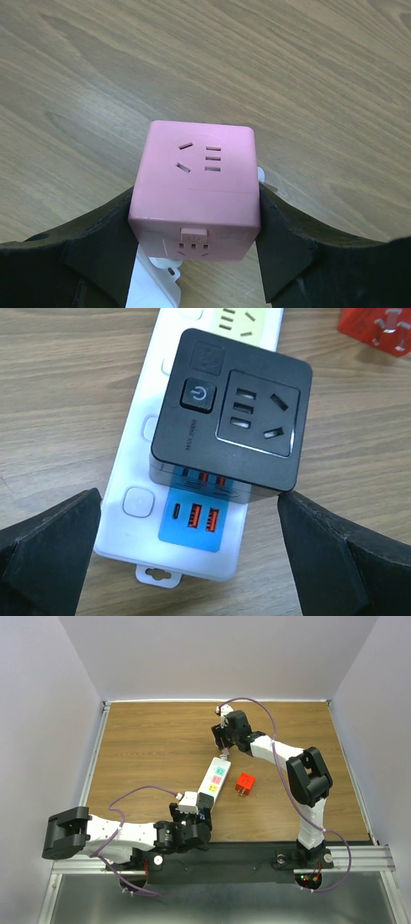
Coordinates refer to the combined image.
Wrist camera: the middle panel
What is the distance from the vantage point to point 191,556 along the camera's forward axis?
0.562 ft

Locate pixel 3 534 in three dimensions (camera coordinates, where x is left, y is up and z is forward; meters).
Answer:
(0.058, -0.021, 0.094)

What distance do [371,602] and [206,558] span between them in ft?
0.35

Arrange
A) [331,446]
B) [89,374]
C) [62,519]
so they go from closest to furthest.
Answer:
[62,519] < [89,374] < [331,446]

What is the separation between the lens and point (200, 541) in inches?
6.81

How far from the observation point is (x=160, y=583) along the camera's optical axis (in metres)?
0.19

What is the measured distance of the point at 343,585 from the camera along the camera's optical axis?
3.42 inches

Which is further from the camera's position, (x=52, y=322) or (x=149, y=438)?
(x=52, y=322)

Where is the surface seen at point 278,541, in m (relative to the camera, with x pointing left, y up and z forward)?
(-0.047, -0.051, 0.213)

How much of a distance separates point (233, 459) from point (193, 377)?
36 millimetres

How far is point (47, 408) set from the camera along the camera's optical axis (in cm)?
20.5

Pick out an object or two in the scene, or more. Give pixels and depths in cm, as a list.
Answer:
- power strip (133, 507): 17.1 cm
- black plug (229, 419): 13.0 cm

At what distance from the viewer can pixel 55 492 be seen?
0.639 feet

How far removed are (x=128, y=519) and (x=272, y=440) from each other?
86 mm

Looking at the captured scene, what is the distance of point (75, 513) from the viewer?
123mm

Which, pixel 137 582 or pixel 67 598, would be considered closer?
pixel 67 598

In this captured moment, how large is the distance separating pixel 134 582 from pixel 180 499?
6.0 cm

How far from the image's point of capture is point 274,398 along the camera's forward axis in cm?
13.5
